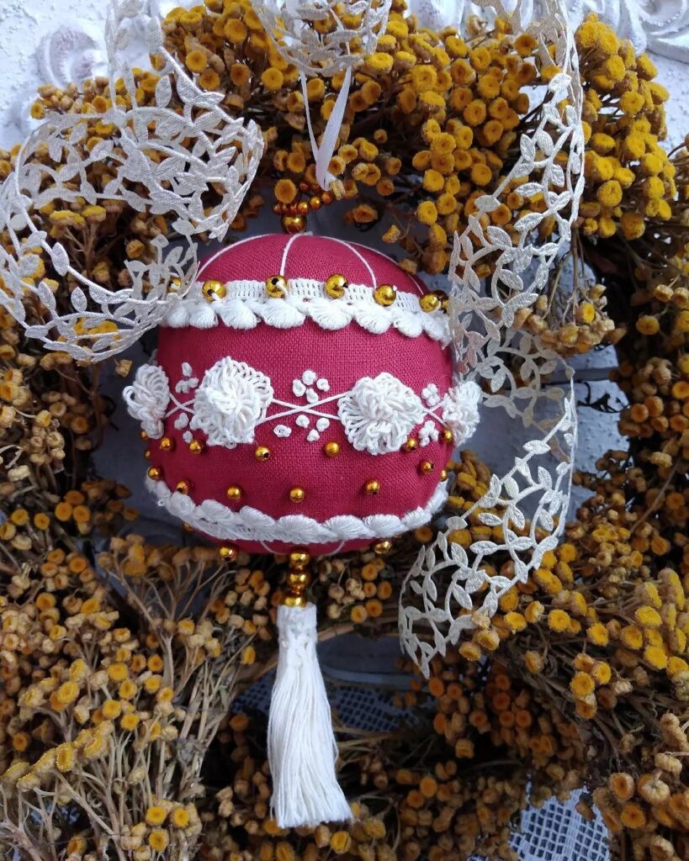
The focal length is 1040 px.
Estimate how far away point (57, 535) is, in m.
0.300
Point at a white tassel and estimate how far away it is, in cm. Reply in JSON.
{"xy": [302, 729], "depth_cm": 28.4}
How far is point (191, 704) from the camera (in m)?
0.283
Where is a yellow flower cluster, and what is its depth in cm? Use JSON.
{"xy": [622, 137], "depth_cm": 27.8}
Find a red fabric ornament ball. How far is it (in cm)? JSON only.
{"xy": [300, 397], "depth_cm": 25.5}
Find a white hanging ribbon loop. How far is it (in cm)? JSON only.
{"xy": [329, 130], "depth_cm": 26.7}
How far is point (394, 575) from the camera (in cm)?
30.6
